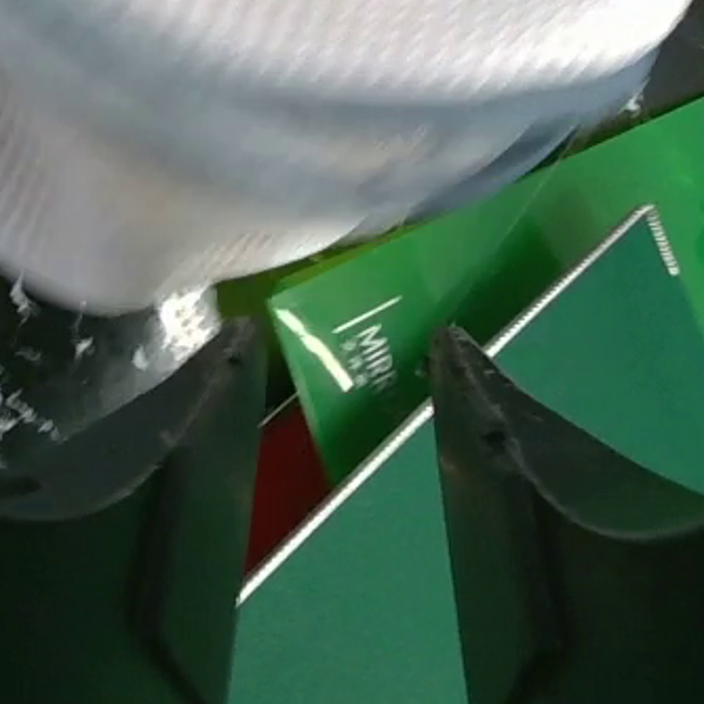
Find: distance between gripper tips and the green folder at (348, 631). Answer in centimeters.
9.1
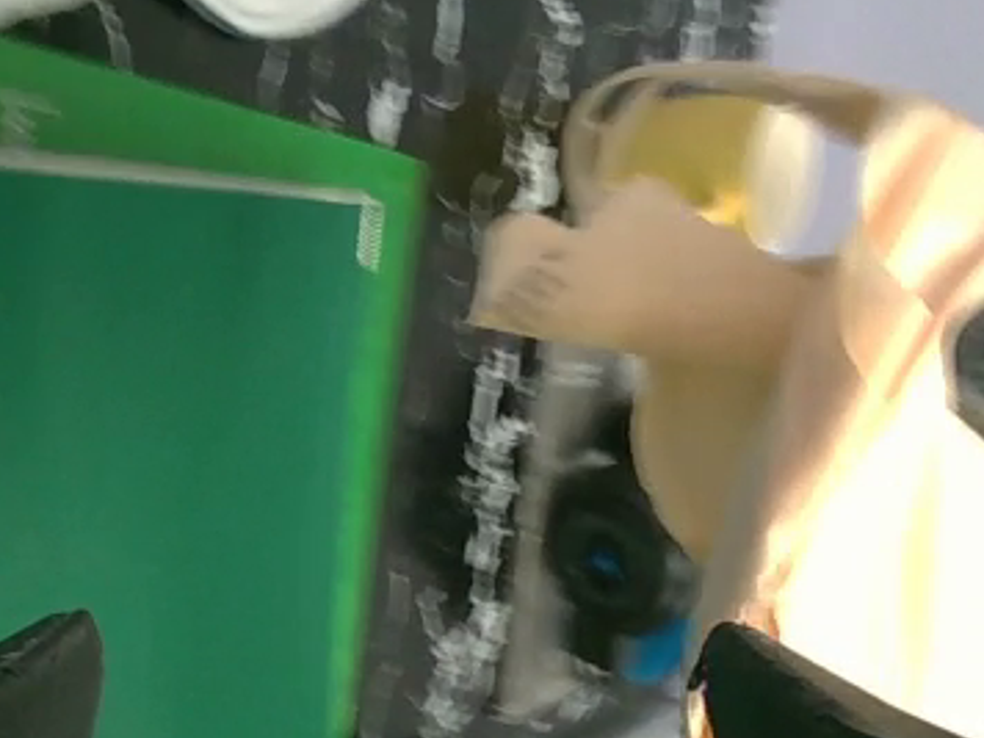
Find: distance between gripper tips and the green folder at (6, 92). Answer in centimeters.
23.0
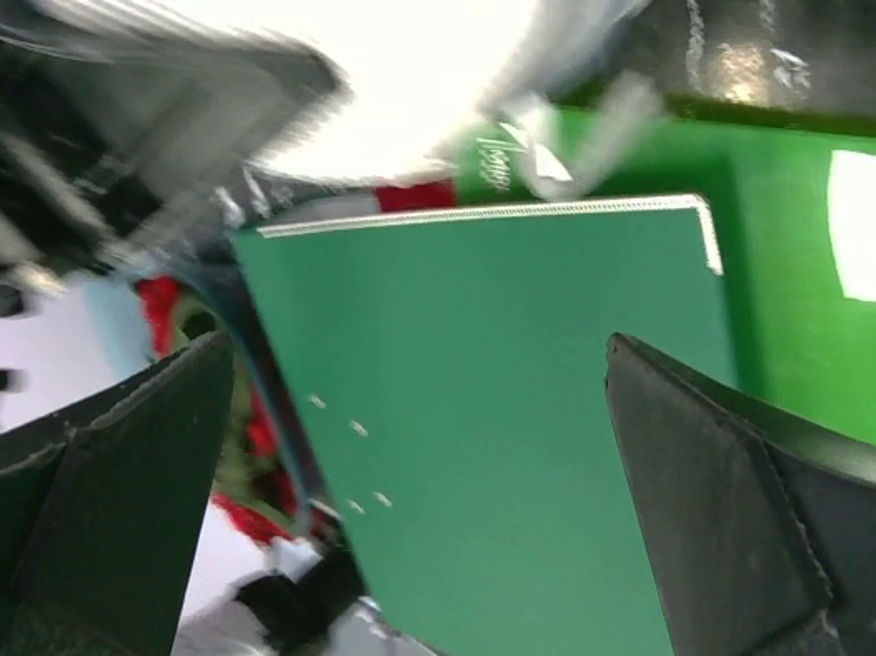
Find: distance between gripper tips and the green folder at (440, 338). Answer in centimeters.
17.9
